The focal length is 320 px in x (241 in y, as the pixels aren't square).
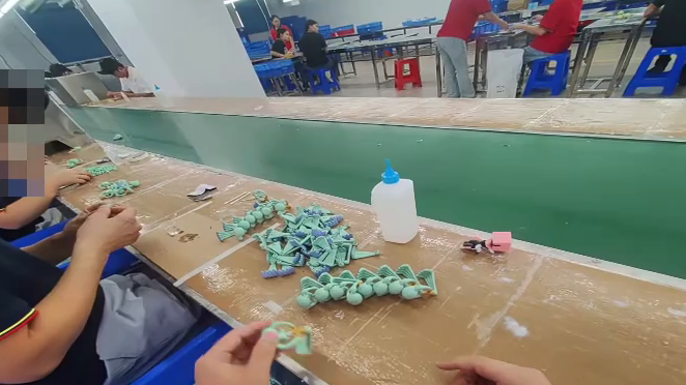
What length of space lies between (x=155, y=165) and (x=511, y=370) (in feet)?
5.16

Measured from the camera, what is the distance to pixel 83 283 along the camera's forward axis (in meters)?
0.56

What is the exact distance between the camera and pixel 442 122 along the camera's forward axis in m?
1.20

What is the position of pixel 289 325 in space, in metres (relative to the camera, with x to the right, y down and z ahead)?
(-0.067, 0.219, 0.377)

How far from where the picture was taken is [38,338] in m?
0.47

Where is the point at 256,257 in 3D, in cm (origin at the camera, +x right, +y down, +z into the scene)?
(-17.8, 17.9, 66.4)

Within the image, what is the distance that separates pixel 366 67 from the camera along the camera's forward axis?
601.7cm

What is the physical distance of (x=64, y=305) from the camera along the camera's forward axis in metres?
0.52

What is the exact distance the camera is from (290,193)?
3.000 feet

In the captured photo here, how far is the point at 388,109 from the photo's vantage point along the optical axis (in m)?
1.51

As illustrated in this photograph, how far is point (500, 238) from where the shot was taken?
0.51 m

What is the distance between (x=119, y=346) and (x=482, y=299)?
2.421 ft

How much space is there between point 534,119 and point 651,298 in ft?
2.95

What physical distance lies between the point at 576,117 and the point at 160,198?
1.35 m

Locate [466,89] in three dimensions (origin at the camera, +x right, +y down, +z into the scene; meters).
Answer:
(1.228, -1.309, 3.431)

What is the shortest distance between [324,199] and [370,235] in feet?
0.81

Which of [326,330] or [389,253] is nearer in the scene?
[326,330]

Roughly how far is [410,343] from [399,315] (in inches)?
2.23

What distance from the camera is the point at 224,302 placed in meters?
0.55
